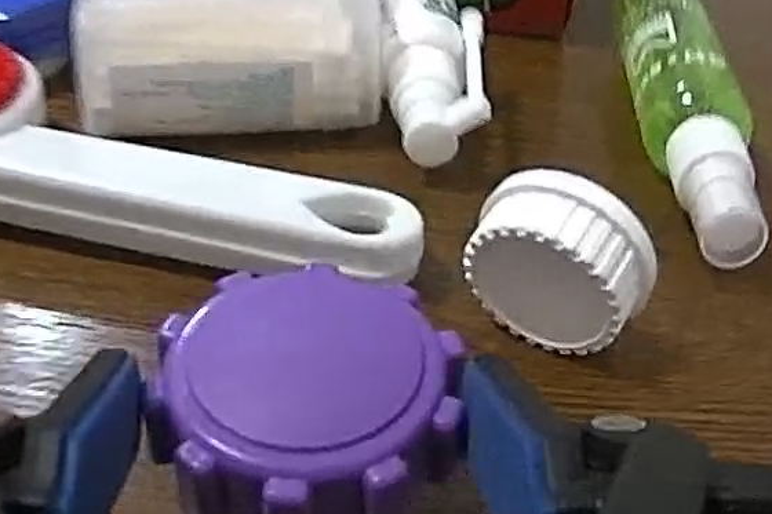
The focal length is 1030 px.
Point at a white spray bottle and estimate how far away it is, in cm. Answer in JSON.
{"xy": [429, 50], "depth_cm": 28.6}
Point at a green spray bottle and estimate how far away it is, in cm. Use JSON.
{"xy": [688, 91], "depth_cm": 27.2}
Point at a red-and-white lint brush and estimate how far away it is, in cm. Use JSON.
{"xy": [13, 132], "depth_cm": 25.3}
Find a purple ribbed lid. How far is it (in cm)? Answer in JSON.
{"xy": [305, 429], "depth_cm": 13.6}
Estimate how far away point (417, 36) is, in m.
0.29
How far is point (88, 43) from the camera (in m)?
0.27
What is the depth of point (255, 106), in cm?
28.2
